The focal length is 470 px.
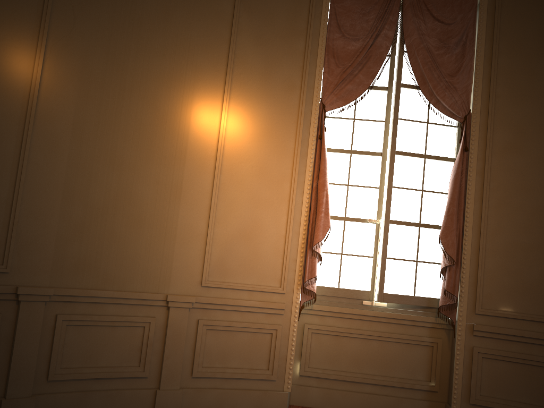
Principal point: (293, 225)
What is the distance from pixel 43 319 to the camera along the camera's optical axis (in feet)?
10.5

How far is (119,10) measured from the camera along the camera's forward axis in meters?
3.53

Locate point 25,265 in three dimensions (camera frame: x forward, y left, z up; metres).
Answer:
(3.12, 1.78, -0.27)

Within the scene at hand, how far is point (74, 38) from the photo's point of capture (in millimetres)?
3321

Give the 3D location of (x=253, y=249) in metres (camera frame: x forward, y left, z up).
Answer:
(3.92, 0.33, -0.20)

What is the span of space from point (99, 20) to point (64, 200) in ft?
4.39

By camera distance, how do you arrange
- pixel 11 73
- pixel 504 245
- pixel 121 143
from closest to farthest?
1. pixel 11 73
2. pixel 121 143
3. pixel 504 245

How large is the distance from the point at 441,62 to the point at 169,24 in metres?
2.33

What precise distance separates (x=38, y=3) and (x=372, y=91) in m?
2.74

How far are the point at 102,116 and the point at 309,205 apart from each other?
176 centimetres

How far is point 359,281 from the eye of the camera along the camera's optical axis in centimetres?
421

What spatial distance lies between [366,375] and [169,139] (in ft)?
8.49

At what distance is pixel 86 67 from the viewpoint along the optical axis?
11.1 feet

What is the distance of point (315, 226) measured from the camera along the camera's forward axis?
3.90 meters

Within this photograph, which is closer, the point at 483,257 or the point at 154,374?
the point at 154,374

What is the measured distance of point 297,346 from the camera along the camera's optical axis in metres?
4.19

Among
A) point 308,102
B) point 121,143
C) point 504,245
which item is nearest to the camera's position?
point 121,143

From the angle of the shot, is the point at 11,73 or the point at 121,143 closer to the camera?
the point at 11,73

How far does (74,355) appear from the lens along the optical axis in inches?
130

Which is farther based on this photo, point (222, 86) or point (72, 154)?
point (222, 86)

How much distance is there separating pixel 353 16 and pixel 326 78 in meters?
0.62

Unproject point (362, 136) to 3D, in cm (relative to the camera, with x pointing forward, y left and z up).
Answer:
(434, -63, 82)

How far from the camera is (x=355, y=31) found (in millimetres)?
4196
